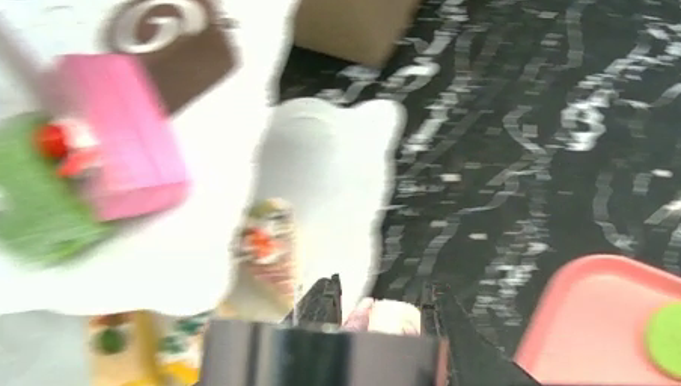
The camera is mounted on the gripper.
Are the camera and the spot at pixel (522, 98) more than 1 meter apart? Return a boolean.
False
Compare the depth of the spot at pixel (469, 193) and the green pastry at (24, 189). Which is farther? Tell me briefly.
My answer is the spot at pixel (469, 193).
what depth is the pink cake at (136, 136) at
(in metres) Tell me briefly.
Roughly 0.279 meters.
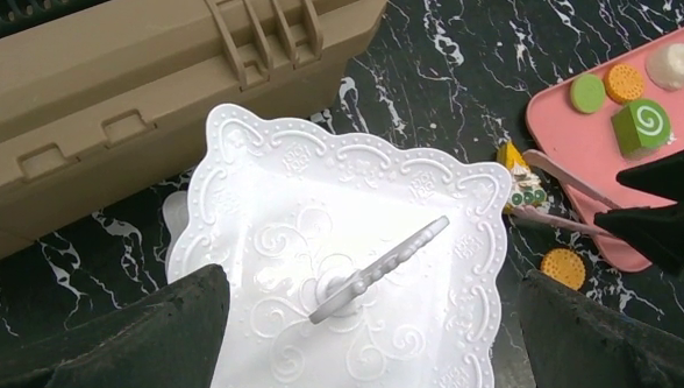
Are the camera and the top plate at (361, 373) more than 0.28 meters apart? Return a boolean.
False
Compare the depth of the spot at pixel (607, 108) and the spot at pixel (329, 359). Which is farther? Tell me briefly.
My answer is the spot at pixel (607, 108).
what depth is the spot at pixel (241, 218) at
(in metres) Tell me briefly.
Roughly 0.225 meters.
